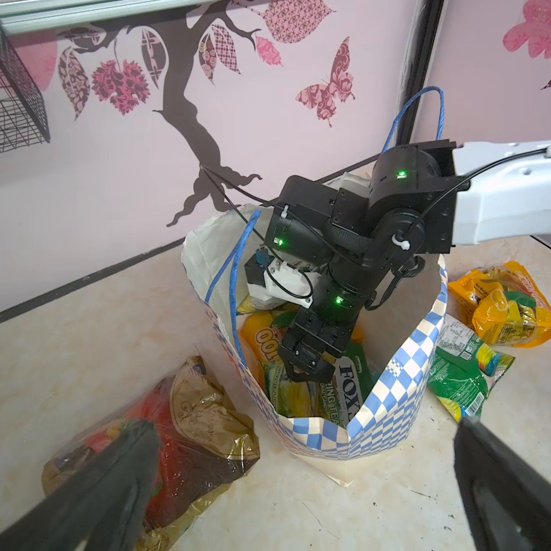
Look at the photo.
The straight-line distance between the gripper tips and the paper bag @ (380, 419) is 17 cm.
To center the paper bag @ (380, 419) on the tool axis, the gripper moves 6 cm right and 12 cm down.
